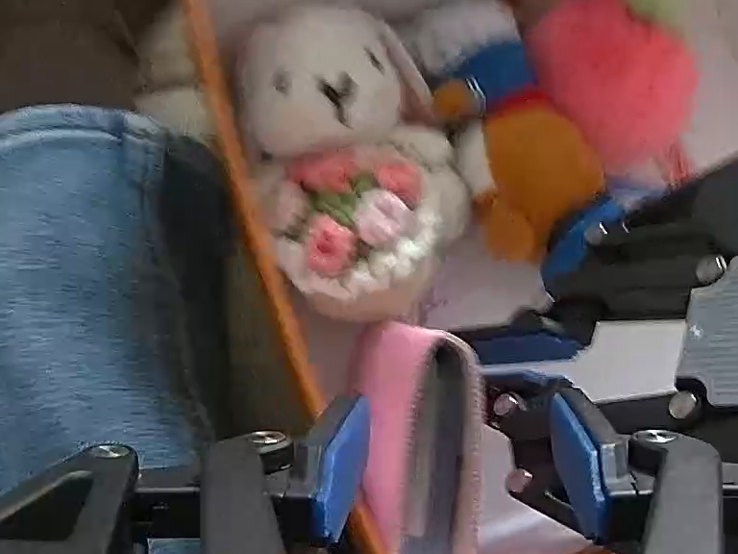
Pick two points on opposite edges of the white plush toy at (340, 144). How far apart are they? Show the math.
Physical span ~ 11.5 cm
Edge pixels: (289, 12), (406, 310)
Span in the image = sqrt((406 - 289)**2 + (310 - 12)**2) = 320 px
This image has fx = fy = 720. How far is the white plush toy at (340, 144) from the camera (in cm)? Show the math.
Distance = focal length * physical span / span in the image = 720 * 11.5 / 320 = 25.9 cm
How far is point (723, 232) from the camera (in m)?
0.212
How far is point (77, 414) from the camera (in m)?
0.189
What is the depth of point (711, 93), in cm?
36.4
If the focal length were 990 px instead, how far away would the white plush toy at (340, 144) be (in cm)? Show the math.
Distance = focal length * physical span / span in the image = 990 * 11.5 / 320 = 35.6 cm
